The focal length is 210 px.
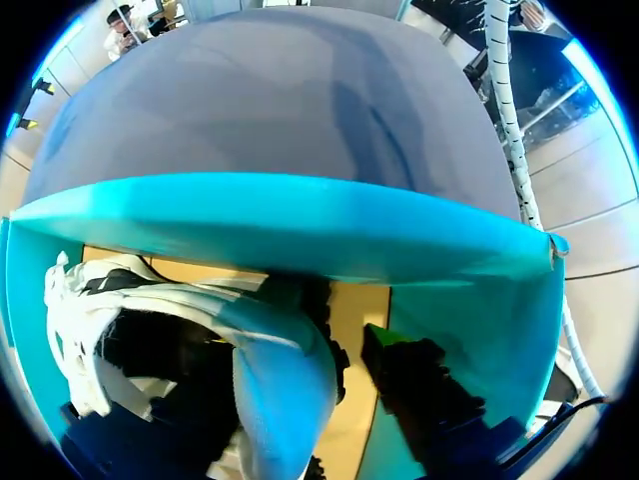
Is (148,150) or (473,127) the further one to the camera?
(473,127)

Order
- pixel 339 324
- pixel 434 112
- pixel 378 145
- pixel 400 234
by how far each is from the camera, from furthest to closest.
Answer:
pixel 434 112 > pixel 378 145 > pixel 339 324 > pixel 400 234

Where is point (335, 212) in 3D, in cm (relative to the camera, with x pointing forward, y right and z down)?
(3.2, 0.3, -0.5)

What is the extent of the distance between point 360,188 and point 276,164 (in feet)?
0.54

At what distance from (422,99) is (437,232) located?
0.30 metres

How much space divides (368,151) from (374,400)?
232 millimetres

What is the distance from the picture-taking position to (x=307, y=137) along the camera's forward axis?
18.6 centimetres

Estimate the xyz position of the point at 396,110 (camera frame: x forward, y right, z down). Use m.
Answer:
(0.204, 0.095, -0.161)

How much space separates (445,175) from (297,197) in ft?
0.75

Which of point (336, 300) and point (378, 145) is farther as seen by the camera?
point (378, 145)

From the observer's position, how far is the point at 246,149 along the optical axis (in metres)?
0.18

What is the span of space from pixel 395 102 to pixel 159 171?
287 millimetres

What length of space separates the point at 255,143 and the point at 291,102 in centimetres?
6.7

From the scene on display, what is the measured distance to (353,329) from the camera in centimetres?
15.5

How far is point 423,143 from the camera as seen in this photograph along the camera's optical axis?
0.20 metres

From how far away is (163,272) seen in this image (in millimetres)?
148

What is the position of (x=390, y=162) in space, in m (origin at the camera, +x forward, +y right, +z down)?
(0.188, 0.072, -0.081)

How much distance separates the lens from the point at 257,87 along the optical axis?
195mm

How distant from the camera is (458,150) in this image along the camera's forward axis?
0.20 m

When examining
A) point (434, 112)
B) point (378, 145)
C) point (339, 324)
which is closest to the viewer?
point (339, 324)

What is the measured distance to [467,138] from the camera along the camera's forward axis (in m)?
0.21

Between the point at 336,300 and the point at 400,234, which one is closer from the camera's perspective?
the point at 400,234

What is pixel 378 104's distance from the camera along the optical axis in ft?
0.67
